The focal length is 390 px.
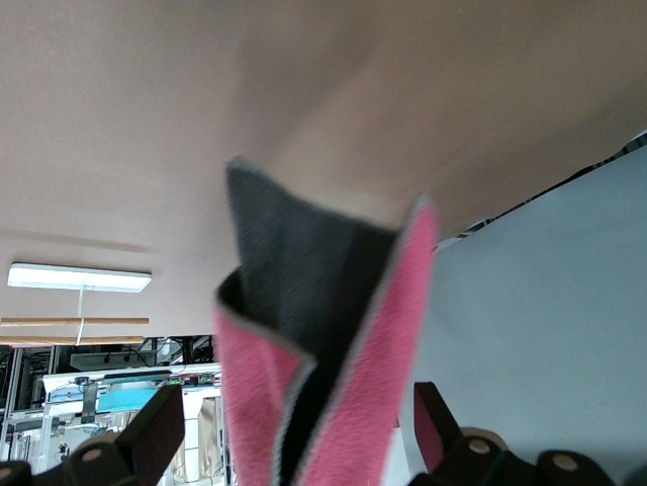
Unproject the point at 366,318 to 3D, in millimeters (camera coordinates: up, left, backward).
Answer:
(-37, -20, -197)

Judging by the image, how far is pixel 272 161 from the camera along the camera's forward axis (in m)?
0.506

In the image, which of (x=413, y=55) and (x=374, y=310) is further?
(x=413, y=55)

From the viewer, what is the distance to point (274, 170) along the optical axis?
52.5 cm

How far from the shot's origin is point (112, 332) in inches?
32.26

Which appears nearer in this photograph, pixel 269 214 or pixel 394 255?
pixel 394 255

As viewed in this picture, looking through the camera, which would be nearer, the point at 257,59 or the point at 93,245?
the point at 257,59

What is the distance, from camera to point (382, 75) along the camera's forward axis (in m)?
0.397

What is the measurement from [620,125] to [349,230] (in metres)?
0.536

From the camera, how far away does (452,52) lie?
38.1 cm

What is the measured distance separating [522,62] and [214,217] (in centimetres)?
45.9

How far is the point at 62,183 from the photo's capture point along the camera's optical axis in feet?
1.581

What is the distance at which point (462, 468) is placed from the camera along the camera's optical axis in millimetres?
94

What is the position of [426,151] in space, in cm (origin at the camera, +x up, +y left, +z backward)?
(12.7, -13.7, -53.4)

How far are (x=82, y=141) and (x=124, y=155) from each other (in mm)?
44

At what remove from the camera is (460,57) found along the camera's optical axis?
388 mm

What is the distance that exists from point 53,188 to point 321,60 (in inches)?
14.83

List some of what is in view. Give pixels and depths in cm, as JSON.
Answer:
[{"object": "cloth", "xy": [314, 334], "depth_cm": 20.2}]
